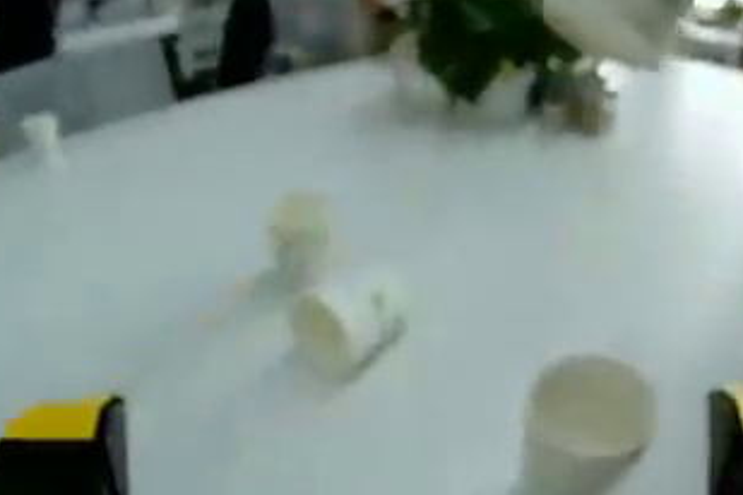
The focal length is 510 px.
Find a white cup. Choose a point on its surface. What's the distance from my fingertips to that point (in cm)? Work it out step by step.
Where the fingertips would meet: at (391, 379), depth ≈ 12.4 cm
White cup: at (347, 323), depth ≈ 46.0 cm
Ahead = object depth − fingertip depth = 46.0 − 12.4 = 33.6 cm
Right of the fingertips ≈ -4.7 cm
Down from the fingertips ≈ 8.0 cm
Distance = √(ahead² + right² + down²) = √(33.6² + (-4.7)² + 8.0²) = 34.9 cm
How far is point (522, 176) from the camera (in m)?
0.898
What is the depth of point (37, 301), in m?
0.535
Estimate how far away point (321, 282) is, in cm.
61.3
